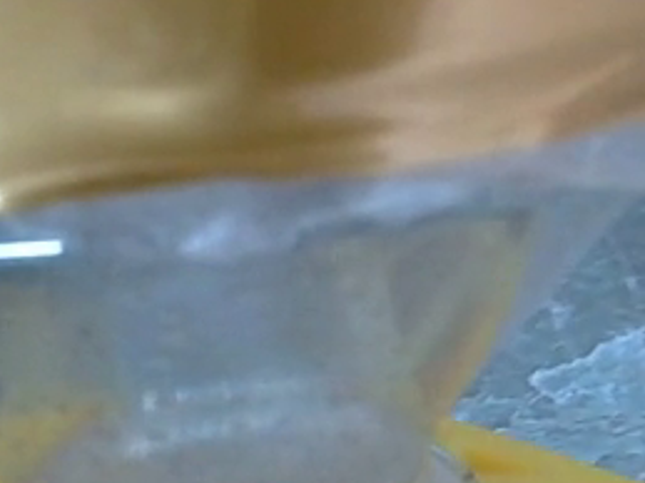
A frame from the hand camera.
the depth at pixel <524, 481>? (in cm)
~8.0 cm.
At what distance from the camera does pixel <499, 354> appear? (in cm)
~16.4 cm.
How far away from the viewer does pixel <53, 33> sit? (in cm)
~5.5 cm.
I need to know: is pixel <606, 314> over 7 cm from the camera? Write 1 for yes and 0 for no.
1
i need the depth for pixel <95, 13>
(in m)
~0.055 m.
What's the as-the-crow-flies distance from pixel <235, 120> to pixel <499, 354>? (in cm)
~11.3 cm.
